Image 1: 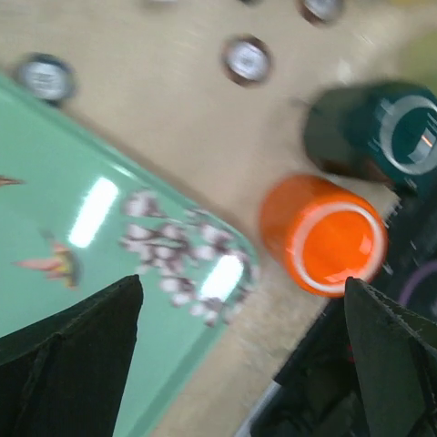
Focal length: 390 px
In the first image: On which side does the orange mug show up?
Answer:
right
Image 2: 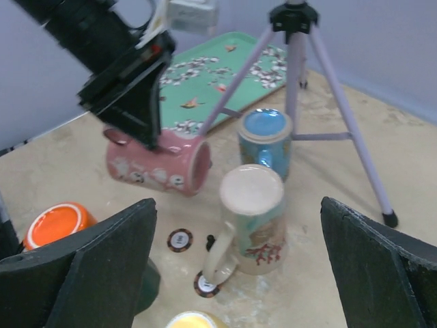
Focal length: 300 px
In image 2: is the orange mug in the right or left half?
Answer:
left
